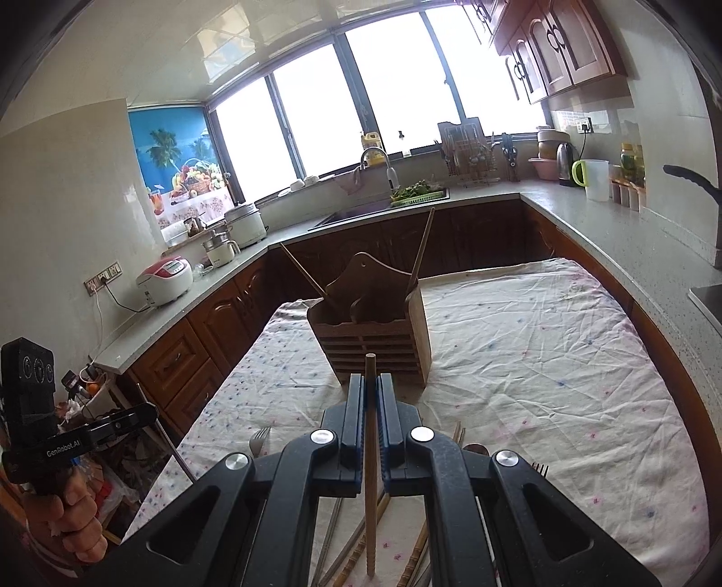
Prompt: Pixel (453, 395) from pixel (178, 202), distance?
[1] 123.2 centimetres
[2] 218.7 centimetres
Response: 2

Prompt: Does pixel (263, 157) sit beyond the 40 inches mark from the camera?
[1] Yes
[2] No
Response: 1

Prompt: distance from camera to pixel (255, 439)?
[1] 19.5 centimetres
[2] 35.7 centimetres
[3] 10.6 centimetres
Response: 2

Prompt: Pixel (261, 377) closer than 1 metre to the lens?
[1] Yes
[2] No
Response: 1

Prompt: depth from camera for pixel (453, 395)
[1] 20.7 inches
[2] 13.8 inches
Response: 2

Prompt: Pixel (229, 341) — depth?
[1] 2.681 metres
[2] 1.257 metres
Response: 2

